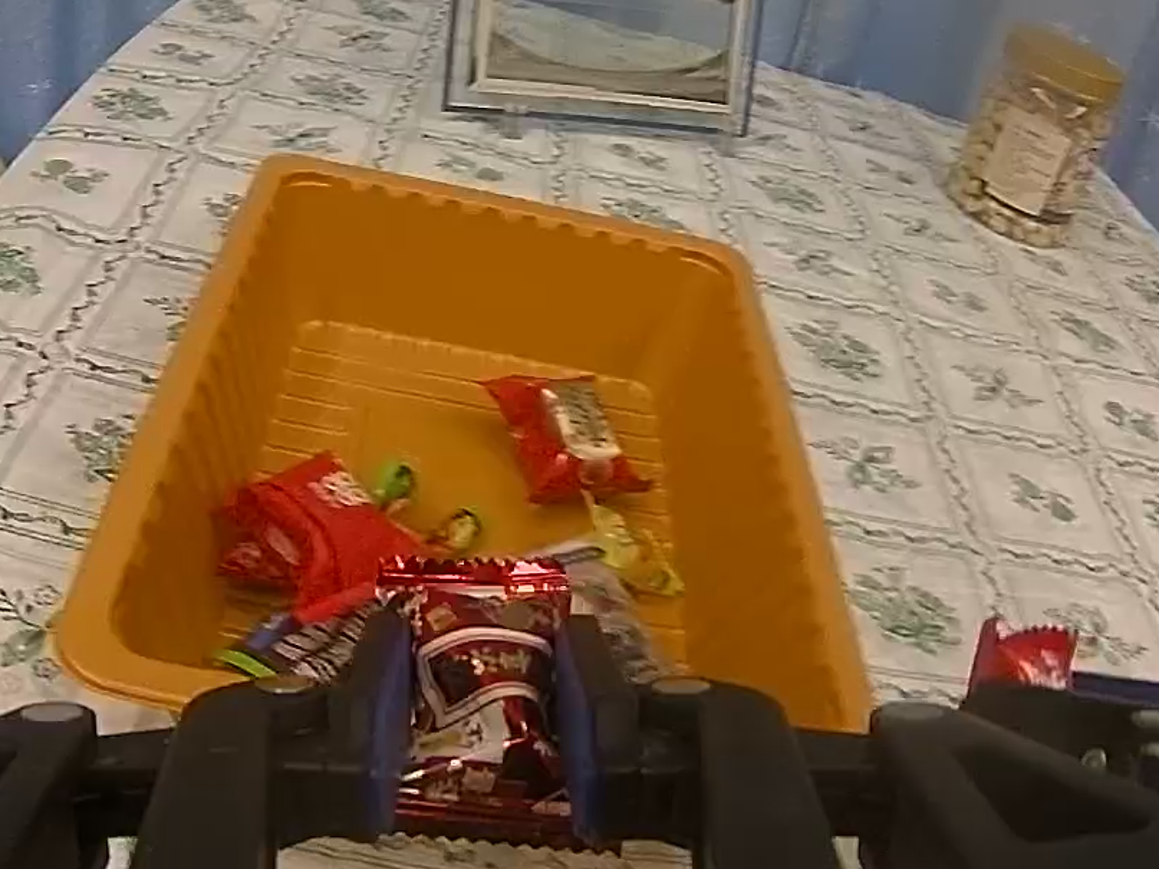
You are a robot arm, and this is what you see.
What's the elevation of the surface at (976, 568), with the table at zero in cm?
It's 0.0 cm up.
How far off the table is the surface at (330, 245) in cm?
It's 3.4 cm up.
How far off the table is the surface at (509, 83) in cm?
Its height is 2.6 cm.
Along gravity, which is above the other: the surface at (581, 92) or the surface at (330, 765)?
The surface at (330, 765) is higher.
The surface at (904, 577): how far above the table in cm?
It's 0.0 cm up.
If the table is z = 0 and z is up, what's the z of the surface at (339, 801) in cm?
Its height is 19.0 cm.
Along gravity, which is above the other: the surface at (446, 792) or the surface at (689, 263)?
The surface at (446, 792) is higher.
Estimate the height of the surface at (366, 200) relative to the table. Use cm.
It's 5.5 cm up.
